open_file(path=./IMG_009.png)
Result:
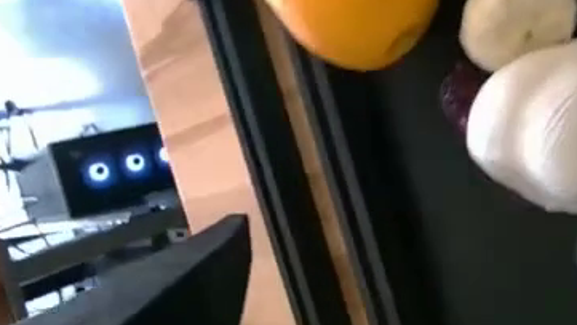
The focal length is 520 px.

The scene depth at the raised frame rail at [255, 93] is 256 mm.
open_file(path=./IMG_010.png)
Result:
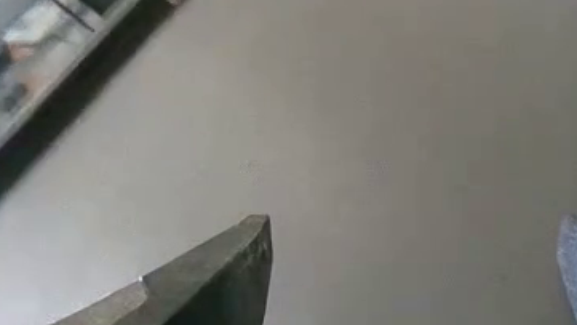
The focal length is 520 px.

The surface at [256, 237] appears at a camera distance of 97 mm.
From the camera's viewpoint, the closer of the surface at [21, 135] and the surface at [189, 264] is the surface at [189, 264].
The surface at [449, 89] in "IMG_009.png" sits 170 mm from the camera.
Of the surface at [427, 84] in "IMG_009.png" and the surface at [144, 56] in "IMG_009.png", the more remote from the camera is the surface at [144, 56] in "IMG_009.png".
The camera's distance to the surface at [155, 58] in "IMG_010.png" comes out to 315 mm.
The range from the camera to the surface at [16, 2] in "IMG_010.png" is 2696 mm.
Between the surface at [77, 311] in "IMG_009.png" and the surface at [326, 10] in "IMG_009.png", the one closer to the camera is the surface at [77, 311] in "IMG_009.png".
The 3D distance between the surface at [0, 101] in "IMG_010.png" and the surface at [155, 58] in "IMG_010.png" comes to 2866 mm.
